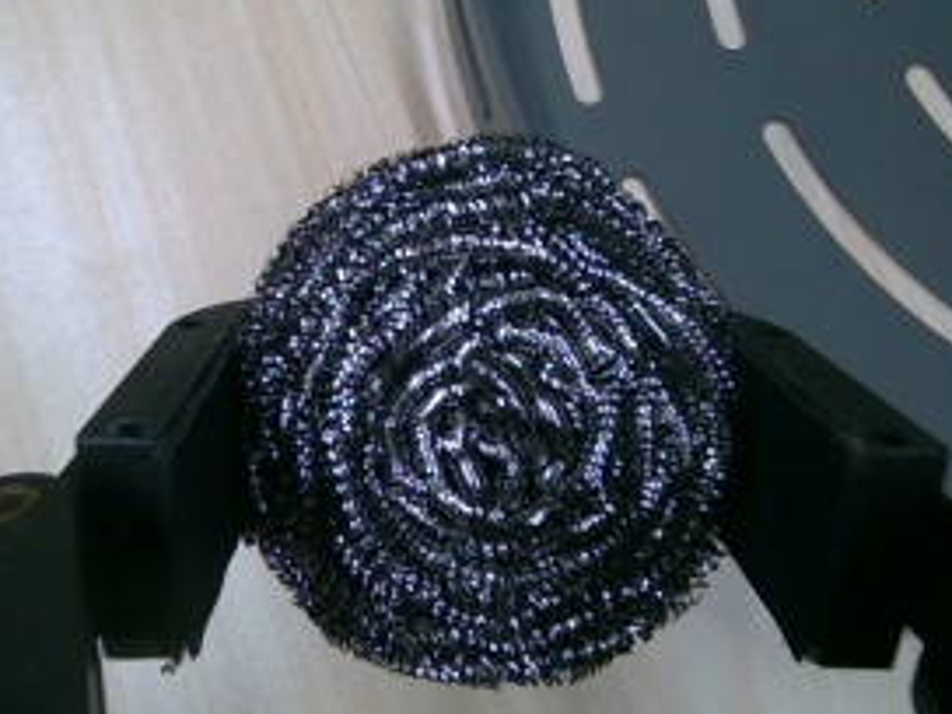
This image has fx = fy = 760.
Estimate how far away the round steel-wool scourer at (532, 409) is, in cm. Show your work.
Physical size ≈ 4.5 cm
Edge pixels: (258, 423), (730, 399)
Size in the image = sqrt((730 - 258)^2 + (423 - 399)^2) = 473 px
Distance = focal length * physical size / size in the image = 760 * 4.5 / 473 = 7.2 cm
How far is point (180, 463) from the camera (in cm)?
6.7
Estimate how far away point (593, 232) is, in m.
0.07
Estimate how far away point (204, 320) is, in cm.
9.3
